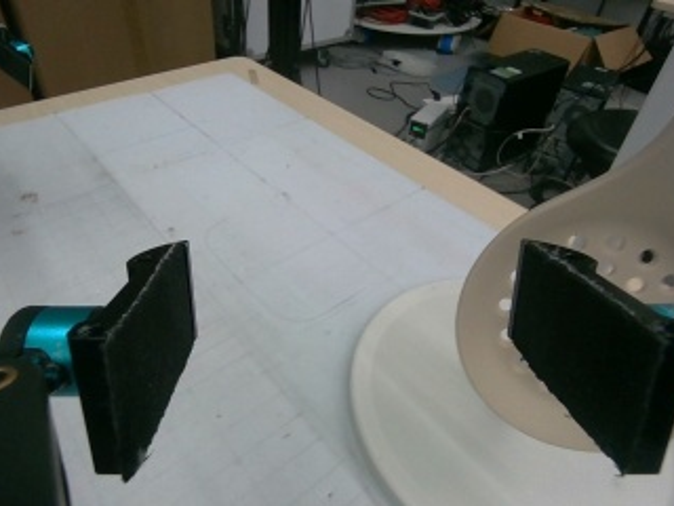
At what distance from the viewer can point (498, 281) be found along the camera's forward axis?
18.4cm

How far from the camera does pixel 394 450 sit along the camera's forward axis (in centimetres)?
25.9

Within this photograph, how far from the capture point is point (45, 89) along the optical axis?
60.99 inches

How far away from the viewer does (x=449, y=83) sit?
7.445ft

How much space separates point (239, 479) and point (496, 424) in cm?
15.2

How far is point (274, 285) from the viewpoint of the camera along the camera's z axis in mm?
367

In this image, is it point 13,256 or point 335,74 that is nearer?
point 13,256

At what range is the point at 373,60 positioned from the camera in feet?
8.310

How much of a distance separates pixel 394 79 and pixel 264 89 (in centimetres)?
181.9

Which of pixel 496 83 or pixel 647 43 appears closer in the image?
pixel 496 83

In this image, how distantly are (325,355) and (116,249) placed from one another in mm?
207

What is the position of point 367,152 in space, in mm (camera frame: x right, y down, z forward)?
(36, -122, 561)

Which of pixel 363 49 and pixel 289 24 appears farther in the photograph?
pixel 363 49

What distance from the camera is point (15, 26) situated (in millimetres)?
1392

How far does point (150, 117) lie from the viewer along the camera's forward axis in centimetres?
56.5

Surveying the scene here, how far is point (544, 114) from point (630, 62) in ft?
2.979

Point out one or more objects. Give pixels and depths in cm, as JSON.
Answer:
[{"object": "matt cream plastic slotted spoon", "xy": [641, 254], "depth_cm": 17.6}]

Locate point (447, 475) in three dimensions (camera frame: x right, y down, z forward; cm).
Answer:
(5.9, 12.0, 25.1)
